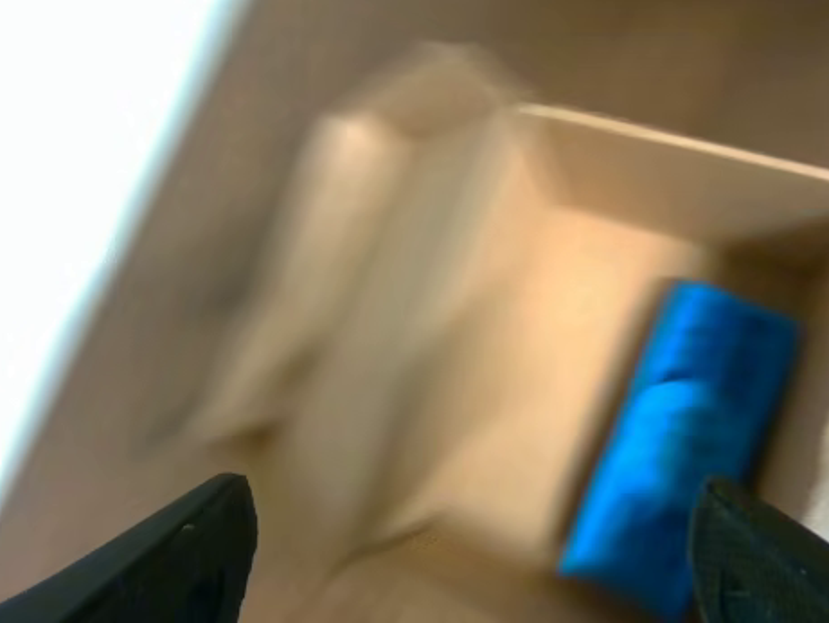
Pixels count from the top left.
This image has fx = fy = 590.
(1) If the gripper pushed the blue package @ (711, 371) sideways away from itself, which way would the blue package @ (711, 371) slide, left or right, from the camera's view?
Solution: right
(2) Taking x to grow rightward, would the offset dx = x_centre - x_object for the blue package @ (711, 371) be negative or positive?
Solution: negative
